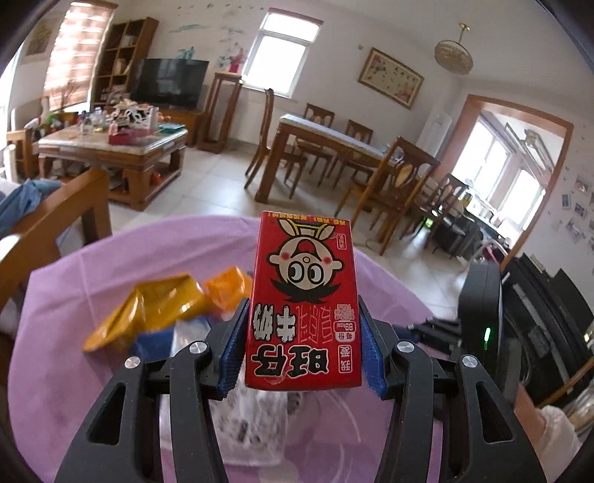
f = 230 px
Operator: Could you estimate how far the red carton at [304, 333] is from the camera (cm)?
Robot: 10.2 cm
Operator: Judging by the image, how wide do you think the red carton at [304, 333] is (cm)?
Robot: 5.3 cm
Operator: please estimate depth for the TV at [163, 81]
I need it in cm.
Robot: 212.9 cm
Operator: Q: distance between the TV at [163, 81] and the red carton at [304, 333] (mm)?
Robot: 3637 mm
